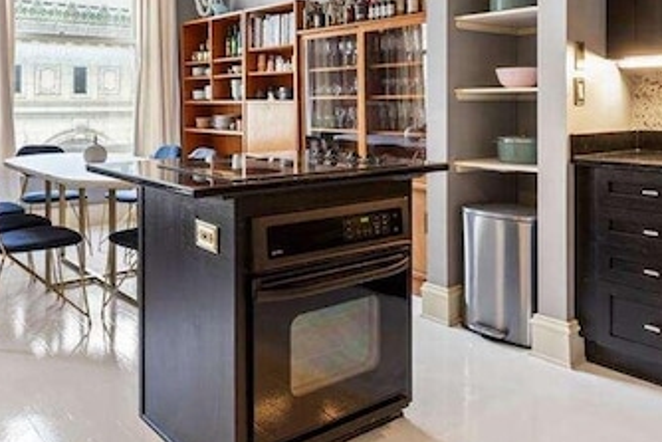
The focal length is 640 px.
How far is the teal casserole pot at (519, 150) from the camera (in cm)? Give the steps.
Edge pixels: (495, 150), (537, 150)
Physical size ~ 21.7 cm
Size in the image = 537 - 495 = 42 px
Depth = focal length * physical size / size in the image = 640 * 21.7 / 42 = 330.7 cm
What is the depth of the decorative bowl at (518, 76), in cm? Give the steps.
Edge pixels: (496, 77), (537, 77)
Physical size ~ 21.3 cm
Size in the image = 537 - 496 = 41 px
Depth = focal length * physical size / size in the image = 640 * 21.3 / 41 = 332.5 cm
